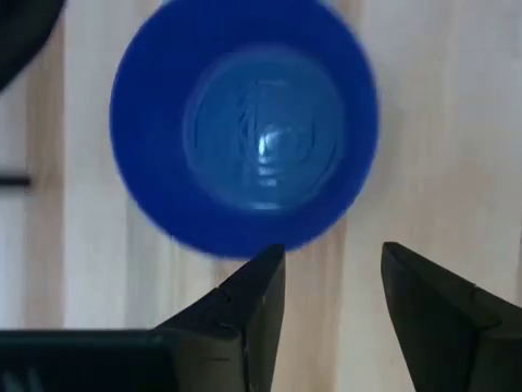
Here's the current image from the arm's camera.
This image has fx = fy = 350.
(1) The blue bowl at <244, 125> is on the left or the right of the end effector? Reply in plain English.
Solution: In this image, the blue bowl at <244, 125> sits on the gripper's left.
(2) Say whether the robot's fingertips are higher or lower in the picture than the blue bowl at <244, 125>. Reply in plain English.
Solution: In the picture, the robot's fingertips appear lower than the blue bowl at <244, 125>.
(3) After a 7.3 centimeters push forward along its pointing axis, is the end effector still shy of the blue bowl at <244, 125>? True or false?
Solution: True
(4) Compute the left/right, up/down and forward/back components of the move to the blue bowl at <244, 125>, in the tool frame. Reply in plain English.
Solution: Measured from the fingertips in the gripper frame, the blue bowl at <244, 125> lies 4.4 centimeters left, 2.7 centimeters up and 10.2 centimeters forward.
